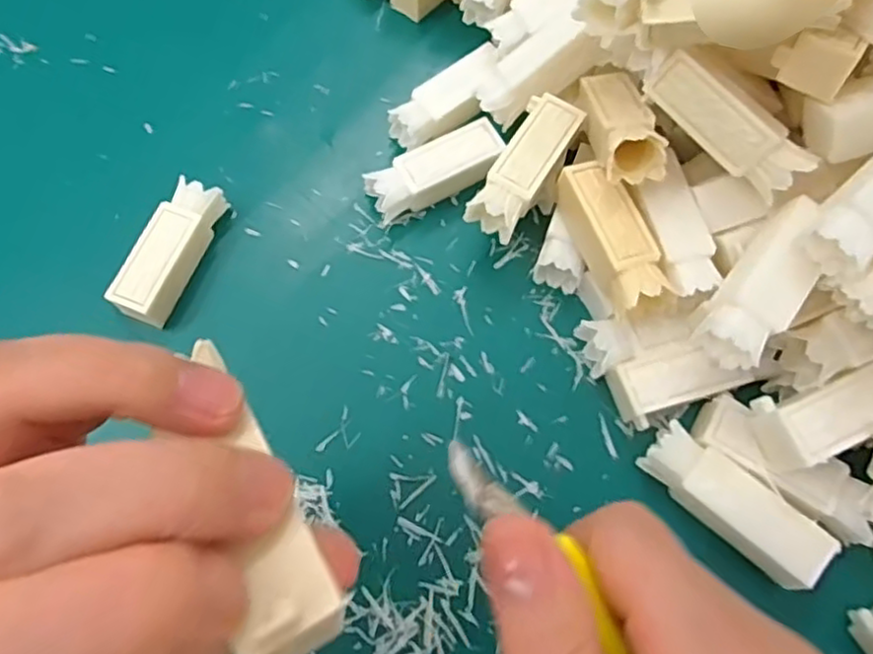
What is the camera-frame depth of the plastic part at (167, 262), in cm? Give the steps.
Opposite edges: (213, 187), (132, 318)
Actual span across the view ≈ 6.5 cm
Apparent span = √((213 − 132)² + (318 − 187)²) = 154 px
Focal length ≈ 680 px
Distance = focal length × actual span / apparent span = 680 × 6.5 / 154 = 28.7 cm
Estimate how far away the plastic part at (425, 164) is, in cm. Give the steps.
Opposite edges: (374, 203), (504, 141)
Actual span across the view ≈ 6.3 cm
Apparent span = √((504 − 374)² + (203 − 141)²) = 144 px
Distance = focal length × actual span / apparent span = 680 × 6.3 / 144 = 29.8 cm
